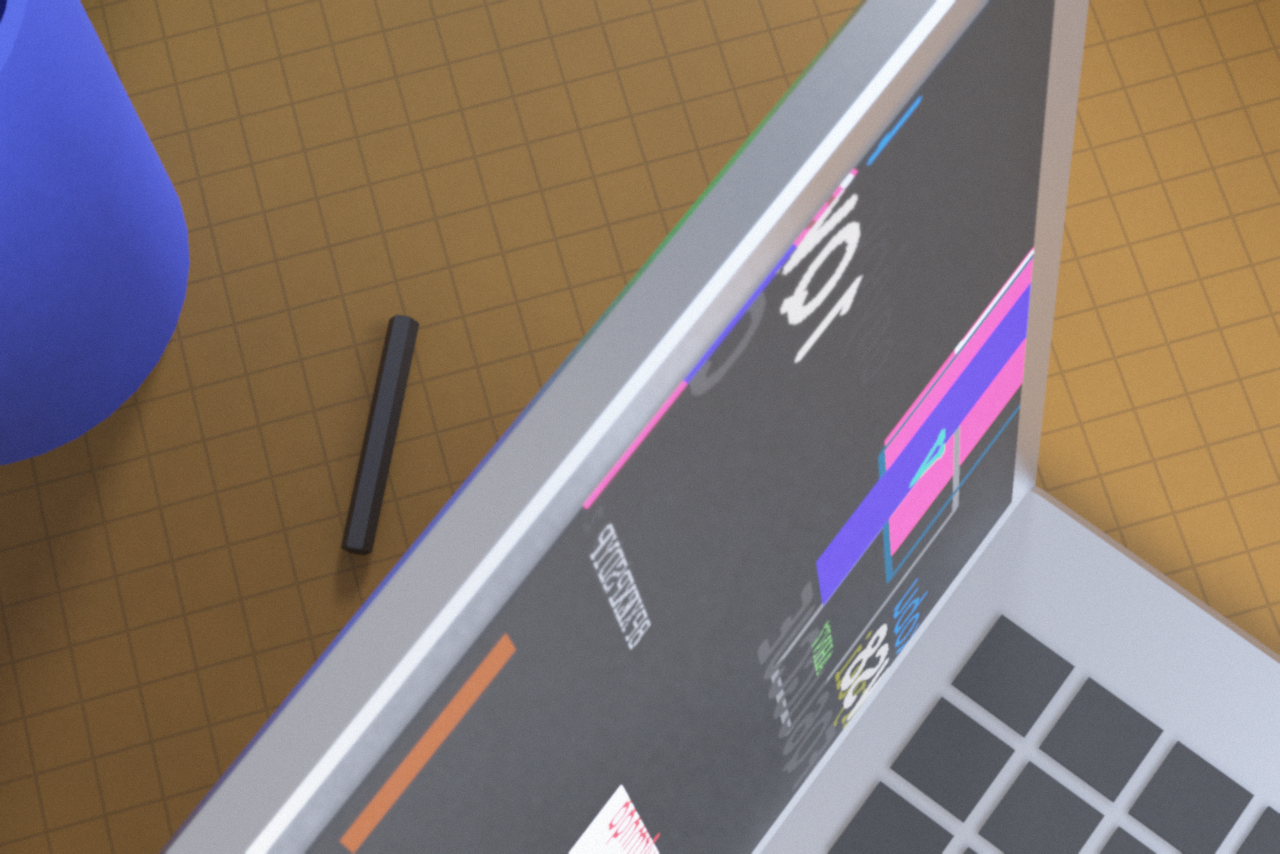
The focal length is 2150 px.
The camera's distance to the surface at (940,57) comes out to 9 in.
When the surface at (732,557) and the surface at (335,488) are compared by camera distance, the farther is the surface at (335,488).
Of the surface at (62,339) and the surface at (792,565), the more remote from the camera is the surface at (62,339).
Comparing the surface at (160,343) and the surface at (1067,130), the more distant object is the surface at (160,343).
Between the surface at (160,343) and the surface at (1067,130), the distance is 8 in.
